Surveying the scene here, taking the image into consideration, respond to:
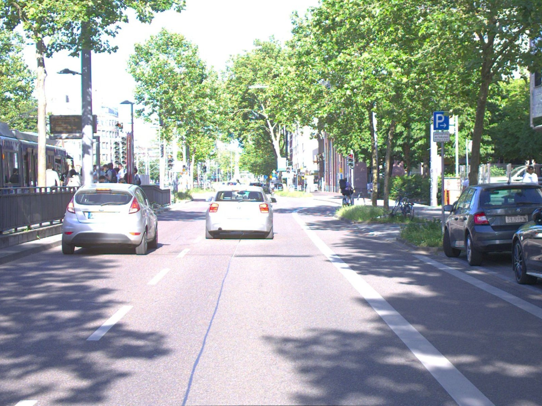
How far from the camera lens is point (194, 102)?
75.3 m

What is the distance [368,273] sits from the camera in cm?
1936

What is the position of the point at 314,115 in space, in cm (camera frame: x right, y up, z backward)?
(187, 372, -4960)

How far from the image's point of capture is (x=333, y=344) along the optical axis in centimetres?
1104

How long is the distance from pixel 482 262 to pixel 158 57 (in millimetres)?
57737

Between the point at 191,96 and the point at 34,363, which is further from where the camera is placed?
the point at 191,96

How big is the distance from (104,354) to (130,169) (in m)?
44.0

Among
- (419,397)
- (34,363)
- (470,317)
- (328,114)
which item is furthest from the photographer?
(328,114)

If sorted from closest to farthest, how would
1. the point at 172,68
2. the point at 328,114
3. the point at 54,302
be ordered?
the point at 54,302
the point at 328,114
the point at 172,68

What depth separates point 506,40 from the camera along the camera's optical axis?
25458 millimetres

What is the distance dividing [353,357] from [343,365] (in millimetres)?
641

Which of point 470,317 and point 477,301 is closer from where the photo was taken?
point 470,317

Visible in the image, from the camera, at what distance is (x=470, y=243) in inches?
866

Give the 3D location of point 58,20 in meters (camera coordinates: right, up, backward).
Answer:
(-5.35, 4.56, -29.13)

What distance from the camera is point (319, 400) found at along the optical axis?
8374 millimetres

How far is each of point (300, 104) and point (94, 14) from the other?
18473 millimetres

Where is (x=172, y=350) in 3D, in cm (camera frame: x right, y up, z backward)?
(-90, -134, -1061)

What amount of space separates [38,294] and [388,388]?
296 inches

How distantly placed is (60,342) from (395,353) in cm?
312

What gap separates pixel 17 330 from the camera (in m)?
11.8

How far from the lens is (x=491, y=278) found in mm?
18677

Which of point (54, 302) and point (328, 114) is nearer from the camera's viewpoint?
point (54, 302)

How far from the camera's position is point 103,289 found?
16.1 metres
